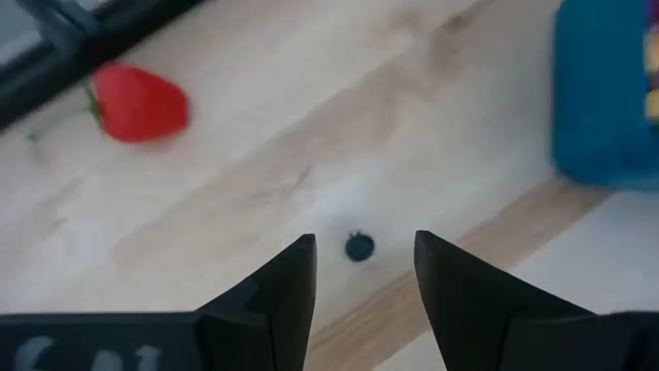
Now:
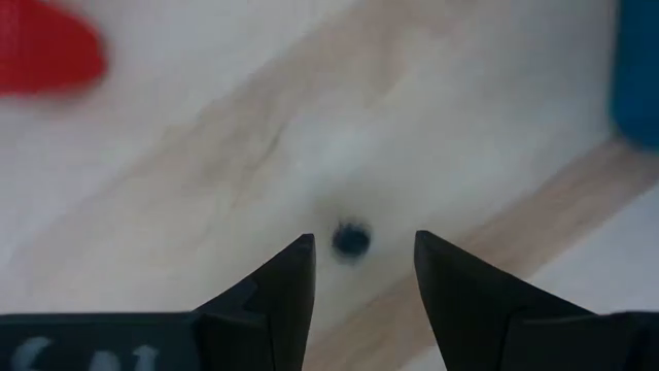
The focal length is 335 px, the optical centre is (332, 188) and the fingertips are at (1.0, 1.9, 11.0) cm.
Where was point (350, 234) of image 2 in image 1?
[359, 242]
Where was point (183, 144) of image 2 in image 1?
[236, 175]
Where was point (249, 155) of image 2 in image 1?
[285, 184]
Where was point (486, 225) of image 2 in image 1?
[462, 238]
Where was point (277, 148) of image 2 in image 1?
[306, 179]
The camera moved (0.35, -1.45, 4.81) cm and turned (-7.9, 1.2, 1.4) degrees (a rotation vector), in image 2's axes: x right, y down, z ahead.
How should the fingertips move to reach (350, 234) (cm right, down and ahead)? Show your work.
In image 1: (359, 242)
Lens distortion: small
Corrected for the turn = (359, 242) rotated by (7.9, -1.2, -1.4) degrees = (352, 195)
Shift in y = 195 - 234 = -39 px
Pixels from centre = 195 - 188 = 7 px
Depth = (focal length · move down - pixels from centre · move ahead) / shift = (335 · (-1.45) - 7 · 4.81) / (-39) = (-485.75 - 33.67) / (-39) = -519.42 / (-39) = 13.3 cm
Right of the camera = (x - centre x) · depth / focal length = (350 - 332) · 13.3 / 335 = 0.7 cm
Down from the camera = (y - centre y) · depth / focal length = (234 - 188) · 13.3 / 335 = 1.8 cm
From the fingertips = (right, down, depth) - fingertips = (0.7, 1.8, 13.3) - (1.0, 1.9, 11.0) = (-0.3, -0.1, 2.3) cm
Would closing now pinch that exact spot? no
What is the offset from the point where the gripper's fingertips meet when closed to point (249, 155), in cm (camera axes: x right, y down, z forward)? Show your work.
In image 1: (285, 184)
Lens distortion: small
Corrected for the turn = (285, 184) rotated by (7.9, -1.2, -1.4) degrees = (277, 139)
Shift in x = 277 - 249 = 28 px
Pixels from centre = 277 - 332 = -55 px
Depth = (focal length · move right - pixels from centre · move ahead) / shift = (335 · 0.35 - (-55) · 4.81) / 28 = (117.25 - (-264.55)) / 28 = 381.8 / 28 = 13.6 cm
Right of the camera = (x - centre x) · depth / focal length = (249 - 332) · 13.6 / 335 = -3.4 cm
Down from the camera = (y - centre y) · depth / focal length = (155 - 188) · 13.6 / 335 = -1.3 cm
From the fingertips = (right, down, depth) - fingertips = (-3.4, -1.3, 13.6) - (1.0, 1.9, 11.0) = (-4.4, -3.2, 2.6) cm
Would closing now pinch that exact spot? no
